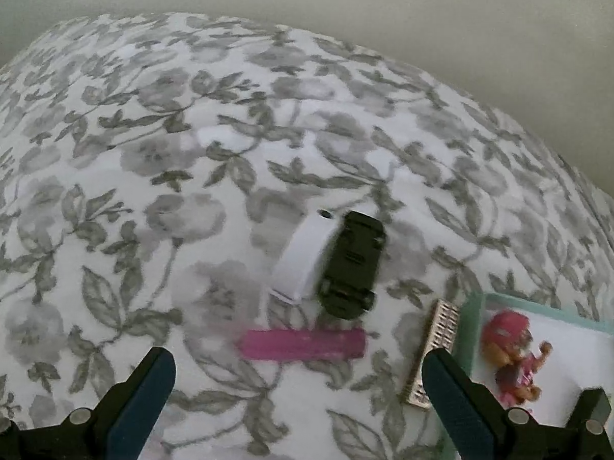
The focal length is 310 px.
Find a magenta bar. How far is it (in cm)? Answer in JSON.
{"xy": [303, 344], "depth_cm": 19.7}
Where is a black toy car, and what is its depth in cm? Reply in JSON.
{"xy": [352, 265], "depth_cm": 20.6}
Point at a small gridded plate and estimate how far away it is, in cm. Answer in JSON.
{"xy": [443, 325], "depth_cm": 20.3}
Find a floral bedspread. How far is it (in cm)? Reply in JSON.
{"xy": [145, 220], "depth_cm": 22.7}
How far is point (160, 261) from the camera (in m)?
0.216
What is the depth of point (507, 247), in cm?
24.9
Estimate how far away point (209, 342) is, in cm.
19.9
